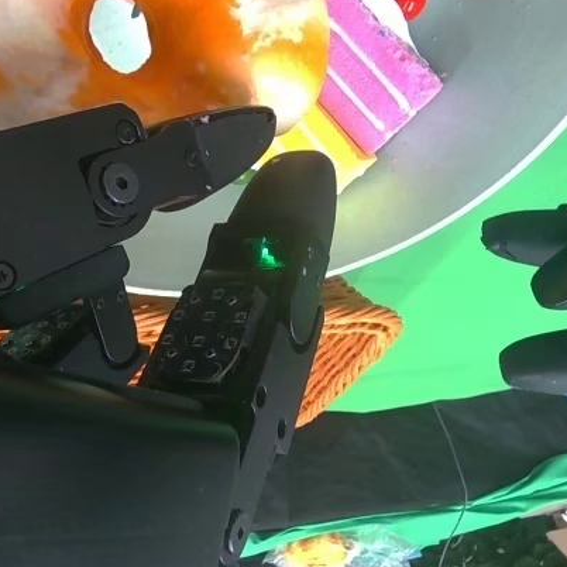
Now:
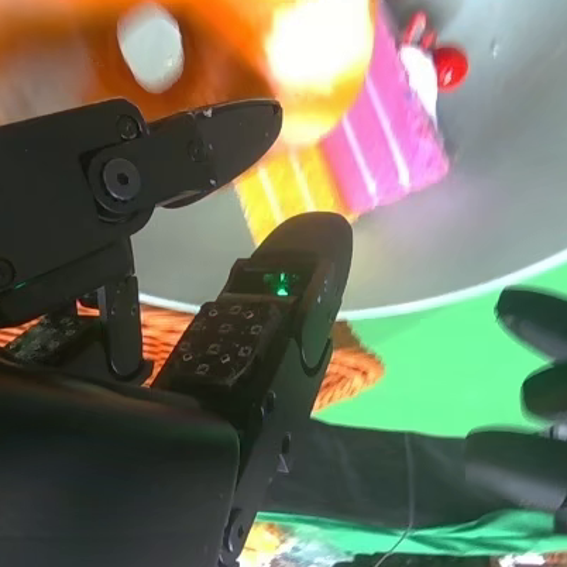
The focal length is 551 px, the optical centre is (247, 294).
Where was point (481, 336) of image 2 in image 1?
[480, 281]
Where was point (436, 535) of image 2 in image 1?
[493, 500]
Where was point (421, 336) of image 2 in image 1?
[424, 297]
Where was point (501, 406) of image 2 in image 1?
hidden
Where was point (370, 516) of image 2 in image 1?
[425, 499]
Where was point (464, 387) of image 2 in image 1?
[478, 338]
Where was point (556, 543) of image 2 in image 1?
out of view
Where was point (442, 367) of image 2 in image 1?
[452, 323]
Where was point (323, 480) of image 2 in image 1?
[370, 476]
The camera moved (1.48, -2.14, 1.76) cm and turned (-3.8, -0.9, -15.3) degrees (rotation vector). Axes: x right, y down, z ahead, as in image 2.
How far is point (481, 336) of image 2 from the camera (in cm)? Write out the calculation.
Same point in image 1: (480, 281)
Lens distortion: small
With the camera's turn undone = (480, 281) rotated by (3.8, 0.9, 15.3) degrees = (490, 308)
Disparity in y = 308 − 336 = -28 px
Pixels from centre = 308 − 294 = 14 px
Depth = (focal length × move down − pixels from centre × move ahead) / disparity = (551 × (-2.14) − 14 × 1.76) / (-28) = (-1179.14 − 24.64) / (-28) = -1203.78 / (-28) = 43.0 cm
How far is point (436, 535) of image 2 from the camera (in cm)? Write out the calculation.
Same point in image 1: (493, 500)
Lens distortion: small
With the camera's turn undone = (493, 500) rotated by (3.8, 0.9, 15.3) degrees = (440, 518)
Disparity in y = 518 − 535 = -17 px
Pixels from centre = 518 − 294 = 224 px
Depth = (focal length × move down − pixels from centre × move ahead) / disparity = (551 × (-2.14) − 224 × 1.76) / (-17) = (-1179.14 − 394.24) / (-17) = -1573.38 / (-17) = 92.6 cm
